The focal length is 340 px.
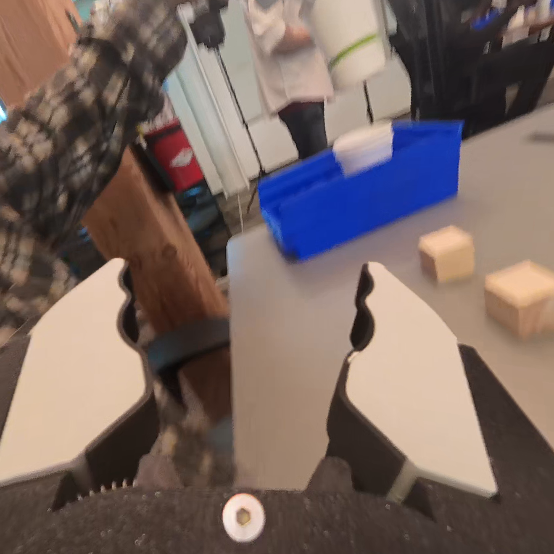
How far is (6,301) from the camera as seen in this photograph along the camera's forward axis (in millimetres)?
253

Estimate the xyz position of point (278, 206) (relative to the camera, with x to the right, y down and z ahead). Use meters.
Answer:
(-0.001, -0.141, 0.694)

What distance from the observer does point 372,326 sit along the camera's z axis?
0.311 ft

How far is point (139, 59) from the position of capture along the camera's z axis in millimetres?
398

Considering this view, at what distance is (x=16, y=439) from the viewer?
5.8cm

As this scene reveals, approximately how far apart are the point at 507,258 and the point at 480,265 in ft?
0.085

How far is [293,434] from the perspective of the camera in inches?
11.27

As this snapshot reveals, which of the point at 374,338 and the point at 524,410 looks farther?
the point at 524,410

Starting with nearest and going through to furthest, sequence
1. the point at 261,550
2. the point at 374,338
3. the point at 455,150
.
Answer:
the point at 261,550
the point at 374,338
the point at 455,150

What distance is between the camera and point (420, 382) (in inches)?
3.09

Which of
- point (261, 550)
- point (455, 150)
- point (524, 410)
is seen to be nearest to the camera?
point (261, 550)

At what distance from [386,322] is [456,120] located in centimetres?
283.6

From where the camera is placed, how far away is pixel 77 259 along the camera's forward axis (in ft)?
7.613

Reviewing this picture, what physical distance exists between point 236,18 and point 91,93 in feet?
16.708

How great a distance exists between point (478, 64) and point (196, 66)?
343.4cm

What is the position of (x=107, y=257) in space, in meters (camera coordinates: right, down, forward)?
(-0.409, -0.045, 0.776)

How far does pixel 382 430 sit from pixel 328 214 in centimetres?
47.2

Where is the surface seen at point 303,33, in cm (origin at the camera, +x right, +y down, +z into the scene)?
(11.9, -119.6, 172.0)

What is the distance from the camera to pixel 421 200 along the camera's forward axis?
548mm

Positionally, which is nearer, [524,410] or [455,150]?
[524,410]

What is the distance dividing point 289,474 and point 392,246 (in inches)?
13.54

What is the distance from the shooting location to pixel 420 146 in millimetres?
503
